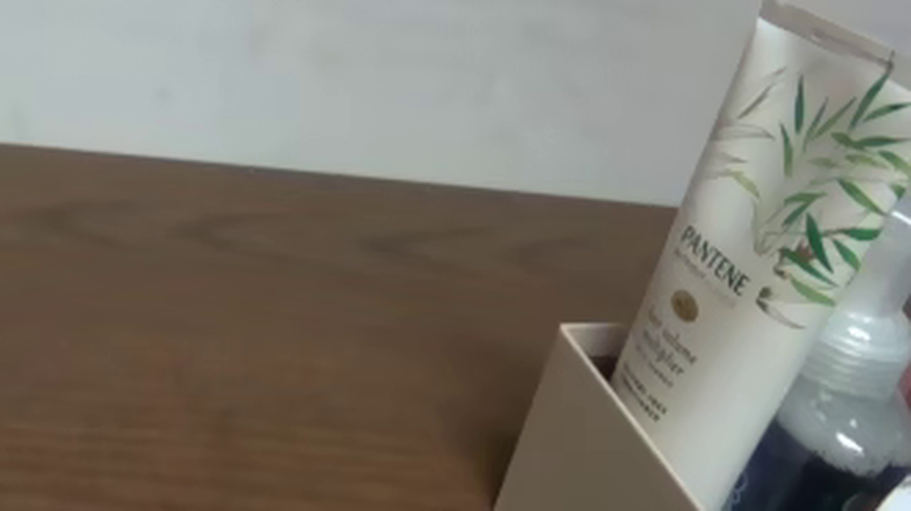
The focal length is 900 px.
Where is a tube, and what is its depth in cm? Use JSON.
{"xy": [835, 109], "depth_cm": 22.7}
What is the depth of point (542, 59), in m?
0.609
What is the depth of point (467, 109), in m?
0.619
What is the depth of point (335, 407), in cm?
40.9
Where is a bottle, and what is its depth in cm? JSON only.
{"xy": [835, 457], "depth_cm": 27.5}
